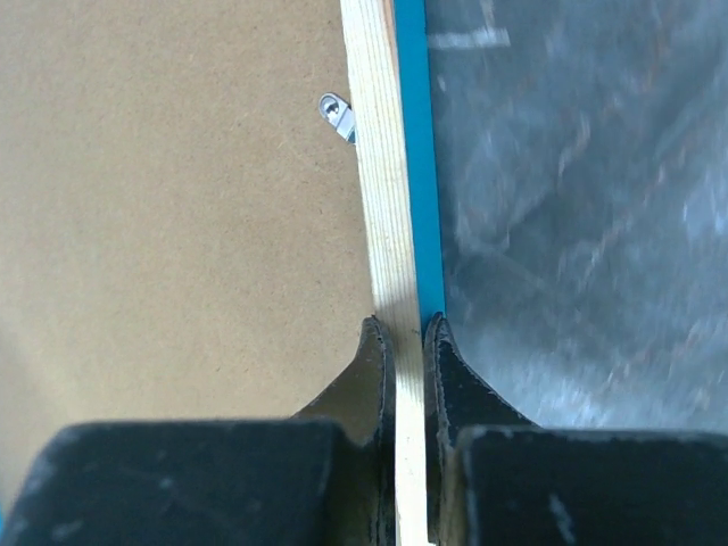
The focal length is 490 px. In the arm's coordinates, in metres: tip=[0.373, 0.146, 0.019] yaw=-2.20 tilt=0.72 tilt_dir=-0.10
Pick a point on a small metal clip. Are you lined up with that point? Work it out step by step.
Small metal clip: pixel (336, 110)
Where the gripper would land if lowered vertically: (428, 317)
Offset right in the picture ≈ -0.028 m
Offset up in the picture ≈ 0.064 m
Picture right, in the arm's axes = (cos(yaw), sin(yaw)) = (cos(-2.20), sin(-2.20)) = (-0.589, -0.808)
Picture up, in the arm's axes = (-sin(yaw), cos(yaw)) = (0.808, -0.589)
Move = offset right × picture right + offset up × picture up = -0.028 × (-0.589, -0.808) + 0.064 × (0.808, -0.589) = (0.068, -0.015) m
Goal = tip + move = (0.373, 0.146) + (0.068, -0.015) = (0.441, 0.131) m
Distance to move = √(0.068² + (-0.015)²) = 0.070 m
Lined up (within 0.02 m)? 0.070 ≥ 0.02, so no
